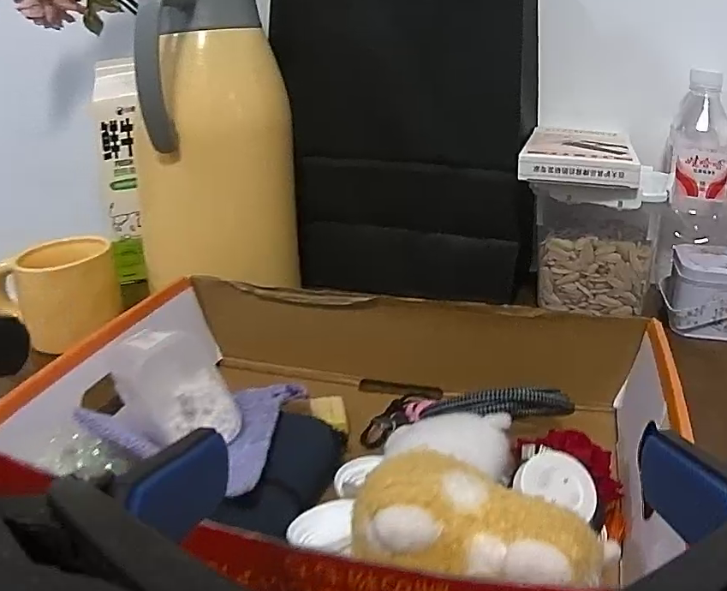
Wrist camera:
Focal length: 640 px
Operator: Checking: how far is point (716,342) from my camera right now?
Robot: As far as I can tell, point (716,342) is 48.4 centimetres from the camera.
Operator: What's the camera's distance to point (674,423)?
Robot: Point (674,423) is at a depth of 26.5 centimetres.
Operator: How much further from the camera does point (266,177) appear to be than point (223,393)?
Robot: Seen from the camera, point (266,177) lies further off than point (223,393) by about 18.8 centimetres.
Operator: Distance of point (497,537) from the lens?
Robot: The scene depth at point (497,537) is 21.9 centimetres.
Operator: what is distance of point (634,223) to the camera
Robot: From where the picture was taken, point (634,223) is about 48.5 centimetres away.
